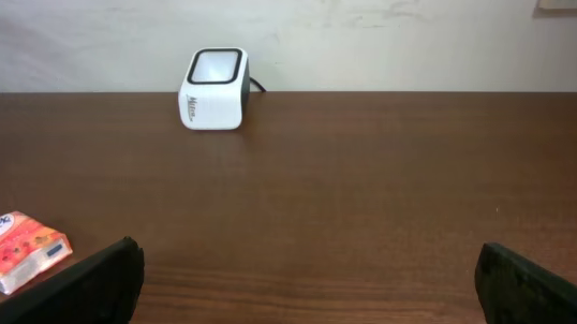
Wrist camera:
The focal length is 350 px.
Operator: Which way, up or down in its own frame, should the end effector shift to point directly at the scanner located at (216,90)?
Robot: It's down in the gripper's frame.
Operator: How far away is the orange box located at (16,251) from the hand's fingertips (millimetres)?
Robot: About 312 mm.
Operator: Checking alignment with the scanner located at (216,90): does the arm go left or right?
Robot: It's left for the scanner located at (216,90).
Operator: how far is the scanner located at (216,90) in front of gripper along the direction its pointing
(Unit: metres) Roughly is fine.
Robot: I'd say 0.39 m.
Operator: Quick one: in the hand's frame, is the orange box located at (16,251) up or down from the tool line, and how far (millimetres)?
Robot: Move 137 mm down.
